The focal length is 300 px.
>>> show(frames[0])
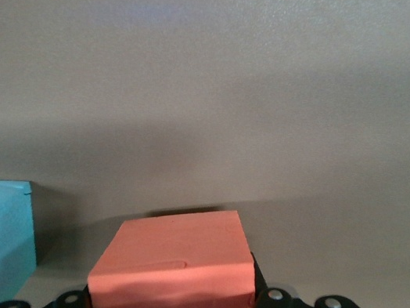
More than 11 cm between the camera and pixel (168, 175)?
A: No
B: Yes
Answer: B: Yes
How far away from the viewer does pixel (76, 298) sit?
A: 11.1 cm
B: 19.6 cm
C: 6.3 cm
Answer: A: 11.1 cm
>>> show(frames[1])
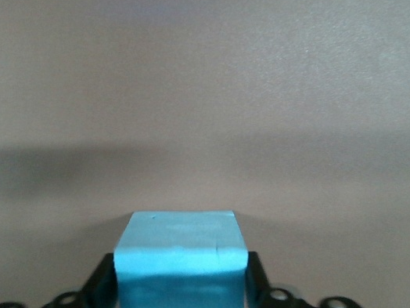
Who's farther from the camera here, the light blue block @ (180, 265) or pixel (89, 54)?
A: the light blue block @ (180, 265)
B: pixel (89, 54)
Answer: B: pixel (89, 54)
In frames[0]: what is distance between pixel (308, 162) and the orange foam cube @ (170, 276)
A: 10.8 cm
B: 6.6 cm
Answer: A: 10.8 cm
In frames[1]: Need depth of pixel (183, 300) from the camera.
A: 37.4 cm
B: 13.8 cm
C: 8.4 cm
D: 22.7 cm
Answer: B: 13.8 cm
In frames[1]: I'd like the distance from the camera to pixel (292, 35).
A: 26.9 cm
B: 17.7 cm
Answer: B: 17.7 cm
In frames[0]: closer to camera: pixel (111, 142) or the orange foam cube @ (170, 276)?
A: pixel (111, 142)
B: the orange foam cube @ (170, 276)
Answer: B: the orange foam cube @ (170, 276)
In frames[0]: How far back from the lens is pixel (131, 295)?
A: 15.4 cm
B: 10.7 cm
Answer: B: 10.7 cm
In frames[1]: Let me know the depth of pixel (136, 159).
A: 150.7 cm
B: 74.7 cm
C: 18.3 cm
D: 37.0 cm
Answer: C: 18.3 cm
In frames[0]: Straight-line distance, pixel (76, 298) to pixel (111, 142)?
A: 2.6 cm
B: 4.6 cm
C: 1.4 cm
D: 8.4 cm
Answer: D: 8.4 cm
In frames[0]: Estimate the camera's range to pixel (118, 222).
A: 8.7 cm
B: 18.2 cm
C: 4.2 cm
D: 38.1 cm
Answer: B: 18.2 cm
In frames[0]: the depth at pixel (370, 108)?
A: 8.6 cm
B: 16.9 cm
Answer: B: 16.9 cm
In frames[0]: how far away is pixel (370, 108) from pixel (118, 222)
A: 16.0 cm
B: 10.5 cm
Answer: A: 16.0 cm
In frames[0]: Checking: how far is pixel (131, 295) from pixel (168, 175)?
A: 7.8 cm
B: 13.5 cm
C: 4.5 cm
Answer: A: 7.8 cm
